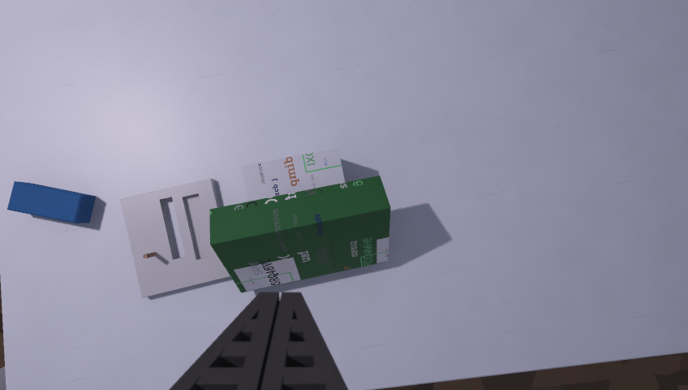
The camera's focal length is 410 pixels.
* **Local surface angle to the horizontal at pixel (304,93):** 0°
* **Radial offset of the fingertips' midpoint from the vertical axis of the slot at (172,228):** 14.2 cm
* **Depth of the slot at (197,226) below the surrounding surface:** 0.6 cm
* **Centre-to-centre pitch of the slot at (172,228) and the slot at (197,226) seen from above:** 2.5 cm
